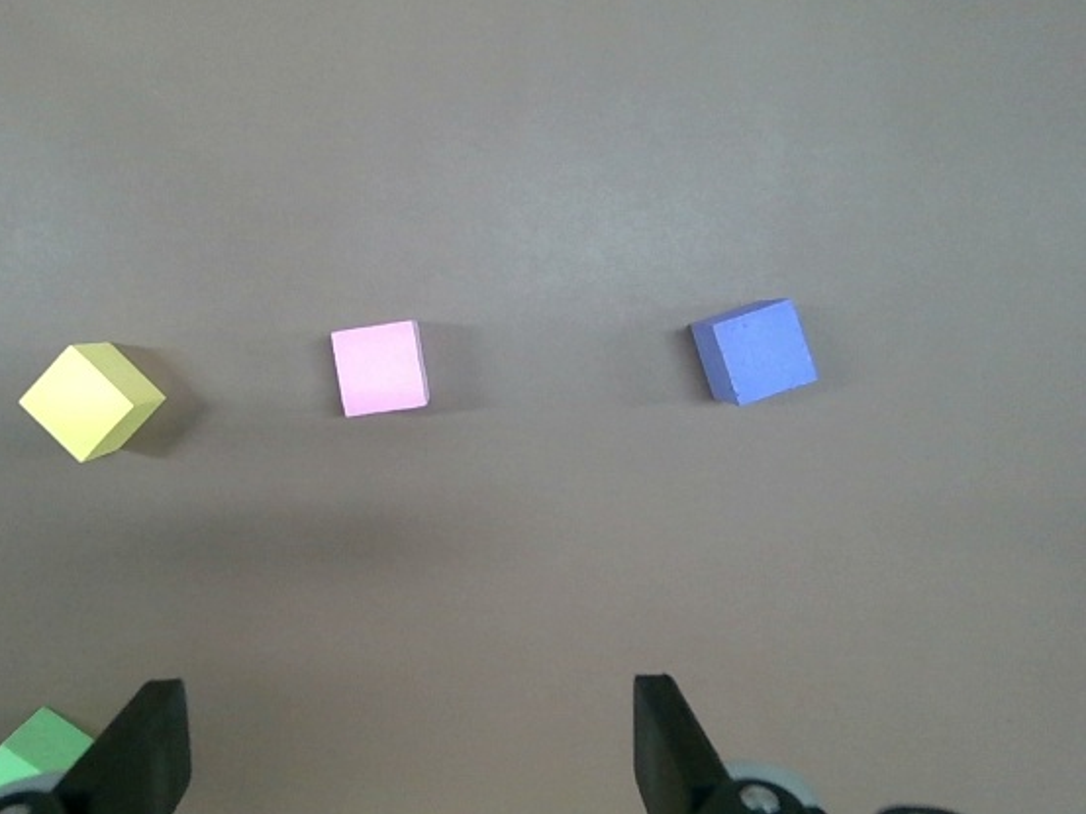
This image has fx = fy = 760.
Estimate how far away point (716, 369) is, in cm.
56.3
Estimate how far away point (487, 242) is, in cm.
58.7
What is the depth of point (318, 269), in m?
0.59
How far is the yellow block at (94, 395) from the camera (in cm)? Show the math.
Physical size: about 7.9 cm
Edge pixels: (53, 437), (129, 361)
Apparent size = sqrt((129 - 53)^2 + (437 - 361)^2) = 107 px
Depth = focal length * physical size / apparent size = 760 * 7.9 / 107 = 56.1 cm
